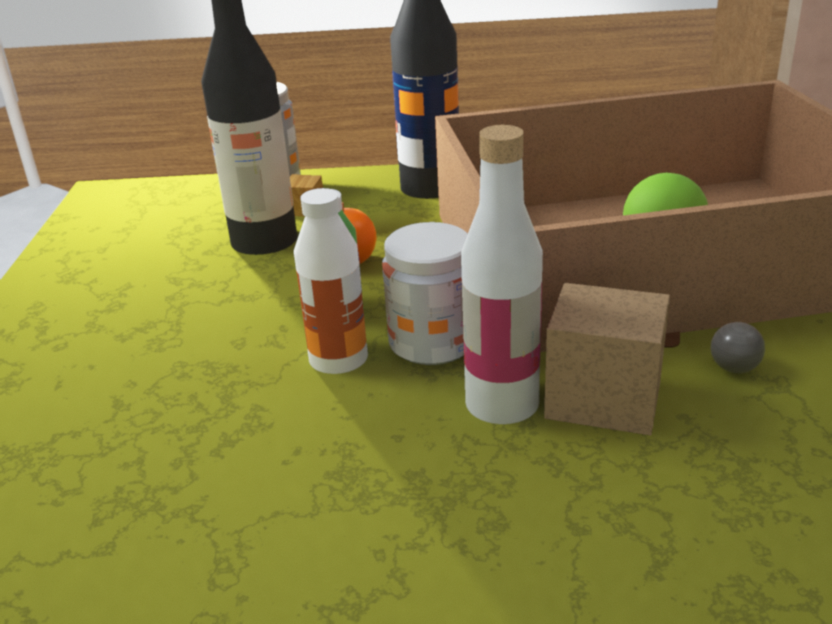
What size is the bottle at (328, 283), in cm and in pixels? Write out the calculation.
Actual size ≈ 16.2 cm
Edges: (319, 189), (338, 373)
Size in pixels = √((338 − 319)² + (373 − 189)²) = 185 px
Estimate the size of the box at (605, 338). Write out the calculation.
Actual size ≈ 10.8 cm
Edges: (595, 425), (611, 288)
Size in pixels = √((611 − 595)² + (425 − 288)²) = 138 px
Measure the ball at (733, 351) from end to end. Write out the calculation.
Actual size ≈ 4.2 cm
Edges: (719, 366), (756, 329)
Size in pixels = √((756 − 719)² + (366 − 329)²) = 52 px
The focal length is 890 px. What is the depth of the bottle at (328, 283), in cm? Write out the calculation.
Depth = focal length × actual size / size in pixels = 890 × 16.2 / 185 = 77.9 cm
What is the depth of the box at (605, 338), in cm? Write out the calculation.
Depth = focal length × actual size / size in pixels = 890 × 10.8 / 138 = 69.7 cm
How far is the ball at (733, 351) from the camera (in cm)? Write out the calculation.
Depth = focal length × actual size / size in pixels = 890 × 4.2 / 52 = 71.9 cm
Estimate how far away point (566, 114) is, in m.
0.99
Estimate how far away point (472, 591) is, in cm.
56.9
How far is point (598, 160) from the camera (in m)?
1.03
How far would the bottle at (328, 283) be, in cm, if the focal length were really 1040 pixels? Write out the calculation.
Depth = focal length × actual size / size in pixels = 1040 × 16.2 / 185 = 91.1 cm
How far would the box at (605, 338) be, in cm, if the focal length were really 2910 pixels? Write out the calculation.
Depth = focal length × actual size / size in pixels = 2910 × 10.8 / 138 = 227.7 cm
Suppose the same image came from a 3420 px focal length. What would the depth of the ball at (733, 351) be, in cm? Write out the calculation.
Depth = focal length × actual size / size in pixels = 3420 × 4.2 / 52 = 276.2 cm
